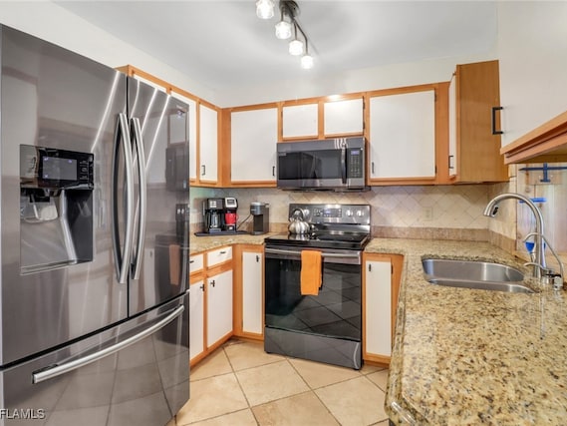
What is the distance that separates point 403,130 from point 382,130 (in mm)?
161

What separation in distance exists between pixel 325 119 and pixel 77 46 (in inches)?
70.4

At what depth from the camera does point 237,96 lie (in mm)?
3206

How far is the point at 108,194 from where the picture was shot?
4.17 ft

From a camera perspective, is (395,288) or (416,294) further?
(395,288)

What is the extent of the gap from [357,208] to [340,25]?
1.43 meters

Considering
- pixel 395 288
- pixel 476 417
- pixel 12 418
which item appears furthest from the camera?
pixel 395 288

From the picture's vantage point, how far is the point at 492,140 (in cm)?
187

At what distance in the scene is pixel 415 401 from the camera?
1.62 ft

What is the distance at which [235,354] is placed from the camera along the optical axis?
8.06ft

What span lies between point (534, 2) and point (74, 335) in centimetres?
175

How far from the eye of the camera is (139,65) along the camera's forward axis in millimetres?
2392

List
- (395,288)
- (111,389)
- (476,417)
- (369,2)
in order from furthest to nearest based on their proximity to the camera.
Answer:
(395,288) → (369,2) → (111,389) → (476,417)

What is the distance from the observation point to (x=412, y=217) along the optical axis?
263cm

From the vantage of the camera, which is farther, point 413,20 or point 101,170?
point 413,20

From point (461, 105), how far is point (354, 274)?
1.34 metres

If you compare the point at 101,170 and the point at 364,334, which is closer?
the point at 101,170

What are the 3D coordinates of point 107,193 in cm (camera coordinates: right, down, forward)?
(-71, -8, 127)

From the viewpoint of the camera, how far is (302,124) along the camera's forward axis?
8.83ft

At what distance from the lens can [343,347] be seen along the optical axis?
2238mm

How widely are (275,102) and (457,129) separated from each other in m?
1.64

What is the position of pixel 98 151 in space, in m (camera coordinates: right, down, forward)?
(-0.73, -0.24, 1.24)

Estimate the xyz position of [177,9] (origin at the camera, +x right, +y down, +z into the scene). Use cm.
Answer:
(-64, -123, 187)
